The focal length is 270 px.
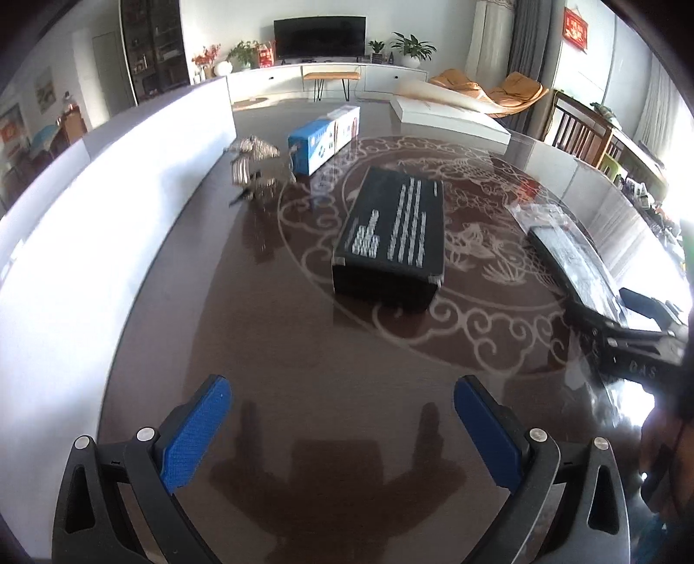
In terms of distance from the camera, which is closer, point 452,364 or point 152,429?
point 152,429

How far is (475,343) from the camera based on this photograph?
14.0 centimetres

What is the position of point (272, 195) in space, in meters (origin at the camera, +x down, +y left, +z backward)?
(-0.091, 0.060, -0.217)

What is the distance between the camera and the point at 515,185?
0.26 m

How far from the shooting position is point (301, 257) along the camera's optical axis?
174 millimetres

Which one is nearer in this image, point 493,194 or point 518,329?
point 518,329

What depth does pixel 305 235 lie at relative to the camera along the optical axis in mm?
186

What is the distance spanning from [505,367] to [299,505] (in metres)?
0.13

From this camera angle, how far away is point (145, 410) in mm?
111

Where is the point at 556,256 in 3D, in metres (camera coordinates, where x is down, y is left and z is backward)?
(-0.035, -0.180, -0.168)

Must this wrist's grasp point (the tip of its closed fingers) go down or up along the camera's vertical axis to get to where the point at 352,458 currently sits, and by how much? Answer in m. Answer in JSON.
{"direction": "down", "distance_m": 0.038}

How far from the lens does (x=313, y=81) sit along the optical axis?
2.24 metres

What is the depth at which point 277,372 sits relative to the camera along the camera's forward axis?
0.13 m

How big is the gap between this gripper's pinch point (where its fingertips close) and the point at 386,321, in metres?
0.04

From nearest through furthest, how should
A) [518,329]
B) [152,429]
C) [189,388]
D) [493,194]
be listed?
[152,429], [189,388], [518,329], [493,194]

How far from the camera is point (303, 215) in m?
0.20

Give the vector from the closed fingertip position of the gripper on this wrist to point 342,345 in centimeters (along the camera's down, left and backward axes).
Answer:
(-1.0, -0.1, -0.9)

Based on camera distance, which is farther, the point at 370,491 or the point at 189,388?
the point at 189,388

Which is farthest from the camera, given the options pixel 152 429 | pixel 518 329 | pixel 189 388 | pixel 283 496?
pixel 518 329

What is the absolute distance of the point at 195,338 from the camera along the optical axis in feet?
0.46

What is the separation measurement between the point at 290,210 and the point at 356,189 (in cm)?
6.2

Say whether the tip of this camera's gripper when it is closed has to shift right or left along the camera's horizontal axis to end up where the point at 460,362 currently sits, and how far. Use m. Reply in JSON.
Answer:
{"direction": "right", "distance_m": 0.066}

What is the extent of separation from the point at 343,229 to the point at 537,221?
21.3 cm

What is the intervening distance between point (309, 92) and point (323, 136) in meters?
3.05

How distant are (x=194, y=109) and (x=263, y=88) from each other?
10.105 feet

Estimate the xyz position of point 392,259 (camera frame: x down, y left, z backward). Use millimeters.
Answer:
(-19, -25, -128)

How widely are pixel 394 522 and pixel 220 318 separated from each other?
0.14m
